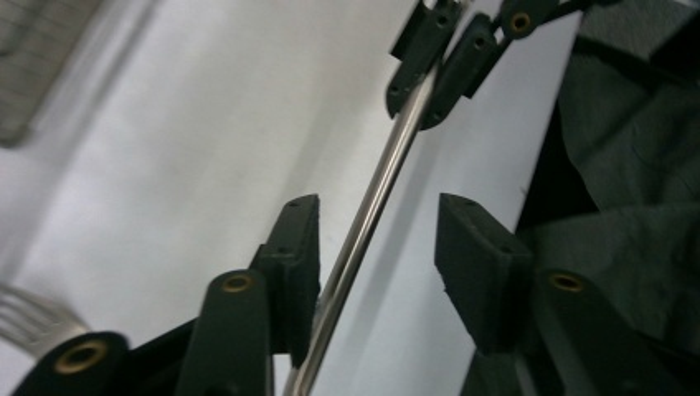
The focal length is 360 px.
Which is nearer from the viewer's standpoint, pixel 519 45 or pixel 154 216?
pixel 154 216

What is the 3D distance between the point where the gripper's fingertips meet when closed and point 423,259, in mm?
79

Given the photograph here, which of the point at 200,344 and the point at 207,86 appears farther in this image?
the point at 207,86

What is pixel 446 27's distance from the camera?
114mm

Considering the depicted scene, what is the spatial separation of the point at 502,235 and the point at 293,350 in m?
0.052

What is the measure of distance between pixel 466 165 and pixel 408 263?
61 mm

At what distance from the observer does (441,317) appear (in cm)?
17.9

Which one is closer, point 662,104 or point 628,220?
point 628,220

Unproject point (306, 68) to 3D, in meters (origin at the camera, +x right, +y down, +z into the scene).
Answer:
(-0.024, -0.071, 0.195)

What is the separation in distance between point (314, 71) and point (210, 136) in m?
0.065

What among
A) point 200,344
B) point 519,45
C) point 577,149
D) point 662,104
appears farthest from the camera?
point 662,104

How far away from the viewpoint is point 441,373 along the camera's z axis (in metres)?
0.175

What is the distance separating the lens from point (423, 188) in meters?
0.189

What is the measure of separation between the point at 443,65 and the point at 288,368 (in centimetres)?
15.0

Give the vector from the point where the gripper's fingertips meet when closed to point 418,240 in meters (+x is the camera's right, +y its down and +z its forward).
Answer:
(0.026, 0.014, 0.071)

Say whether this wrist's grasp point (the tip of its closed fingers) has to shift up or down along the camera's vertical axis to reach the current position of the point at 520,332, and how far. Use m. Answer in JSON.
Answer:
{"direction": "down", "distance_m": 0.020}

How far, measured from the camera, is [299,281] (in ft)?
0.244

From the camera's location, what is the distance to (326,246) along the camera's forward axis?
181mm

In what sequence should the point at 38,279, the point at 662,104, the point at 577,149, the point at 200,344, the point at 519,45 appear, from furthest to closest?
the point at 662,104 > the point at 577,149 > the point at 519,45 > the point at 38,279 > the point at 200,344

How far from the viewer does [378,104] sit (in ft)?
0.638

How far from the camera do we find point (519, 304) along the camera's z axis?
0.073m

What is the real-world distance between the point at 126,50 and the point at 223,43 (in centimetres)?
5.1

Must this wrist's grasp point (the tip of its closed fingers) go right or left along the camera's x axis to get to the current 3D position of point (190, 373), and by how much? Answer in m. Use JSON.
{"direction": "left", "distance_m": 0.032}

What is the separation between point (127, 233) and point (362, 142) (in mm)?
126

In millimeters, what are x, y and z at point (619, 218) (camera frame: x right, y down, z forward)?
(171, 13, 225)

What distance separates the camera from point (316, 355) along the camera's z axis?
105 millimetres

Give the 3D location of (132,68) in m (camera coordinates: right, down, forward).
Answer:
(-0.115, -0.069, 0.189)
